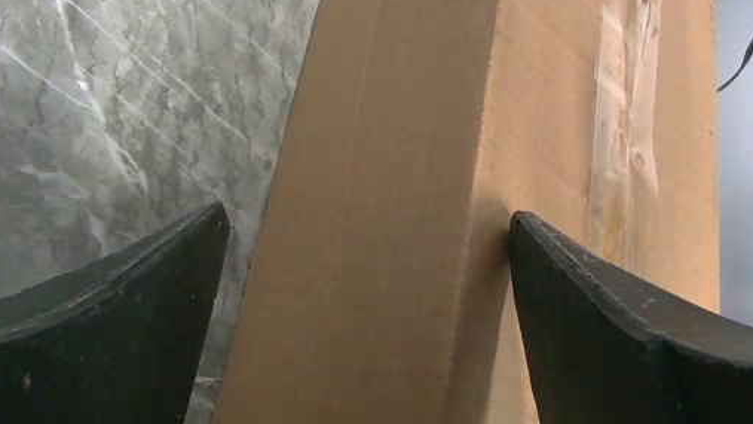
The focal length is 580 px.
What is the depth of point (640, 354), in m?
0.071
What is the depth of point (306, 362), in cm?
16.6
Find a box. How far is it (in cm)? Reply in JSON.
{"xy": [513, 52], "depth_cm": 16.5}
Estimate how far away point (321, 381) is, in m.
0.158
